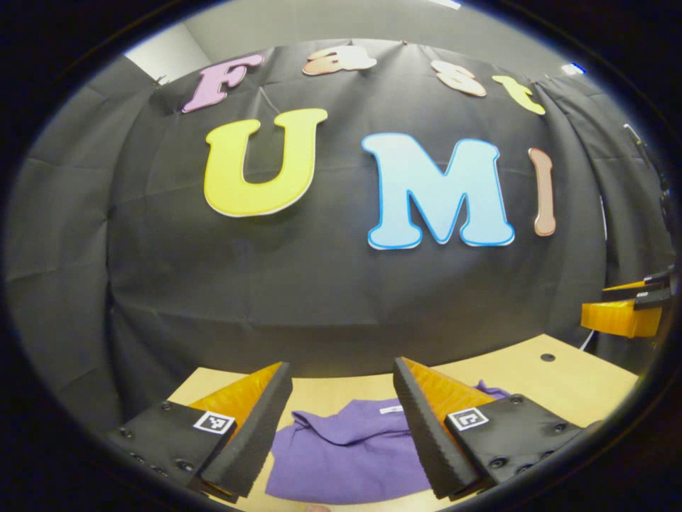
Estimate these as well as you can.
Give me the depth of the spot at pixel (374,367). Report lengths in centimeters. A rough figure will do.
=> The spot at pixel (374,367) sits about 54 centimeters away.
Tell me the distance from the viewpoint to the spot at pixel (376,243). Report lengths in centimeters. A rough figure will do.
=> It's 52 centimeters away.
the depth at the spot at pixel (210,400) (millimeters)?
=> 68 millimeters.
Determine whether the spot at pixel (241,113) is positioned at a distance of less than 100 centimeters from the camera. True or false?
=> True
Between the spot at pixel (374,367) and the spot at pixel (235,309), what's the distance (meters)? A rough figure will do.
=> ~0.41 meters
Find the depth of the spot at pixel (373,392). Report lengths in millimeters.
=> Roughly 469 millimeters.
